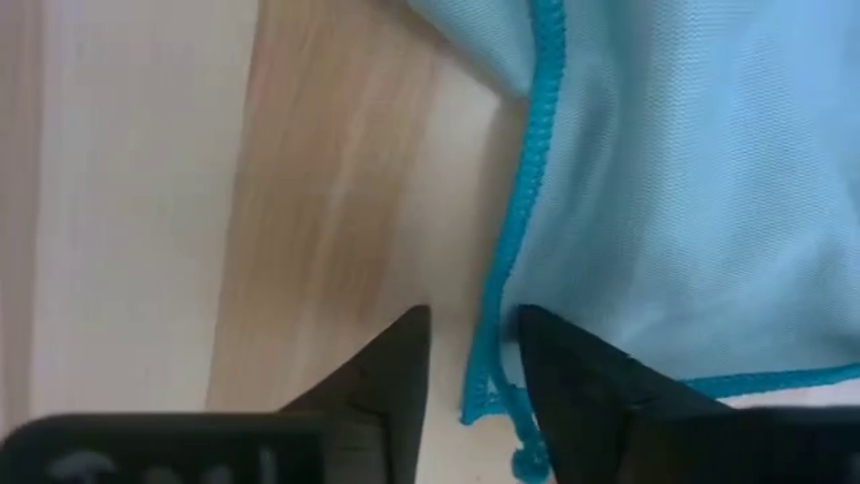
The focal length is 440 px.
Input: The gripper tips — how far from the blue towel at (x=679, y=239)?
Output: It's 1.9in.
